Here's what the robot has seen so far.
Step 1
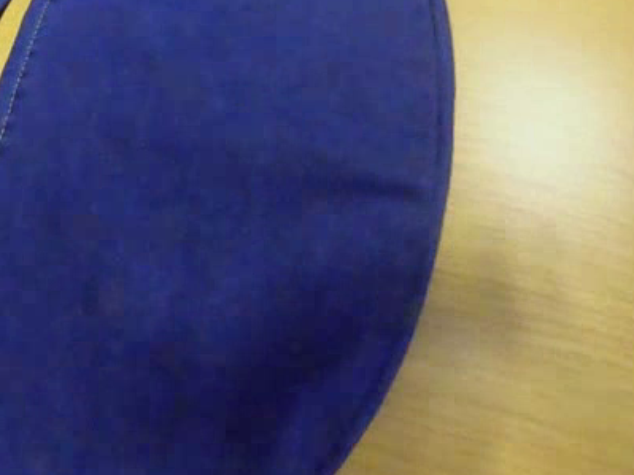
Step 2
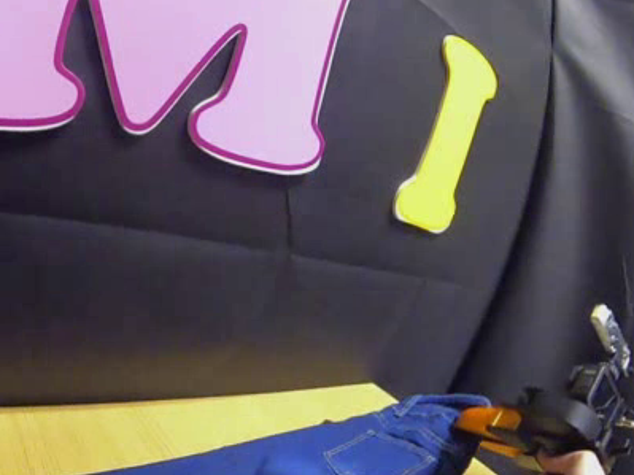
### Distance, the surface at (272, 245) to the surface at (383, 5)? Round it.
32 cm.

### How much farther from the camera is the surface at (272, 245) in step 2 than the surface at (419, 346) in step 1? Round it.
36 cm.

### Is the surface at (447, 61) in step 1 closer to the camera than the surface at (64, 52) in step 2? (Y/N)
Y.

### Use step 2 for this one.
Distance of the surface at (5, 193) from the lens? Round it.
31 cm.

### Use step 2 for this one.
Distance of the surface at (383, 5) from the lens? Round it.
50 cm.

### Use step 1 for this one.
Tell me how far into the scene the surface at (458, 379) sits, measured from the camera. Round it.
13 cm.

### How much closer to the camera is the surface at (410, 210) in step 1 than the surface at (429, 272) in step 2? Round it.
57 cm.

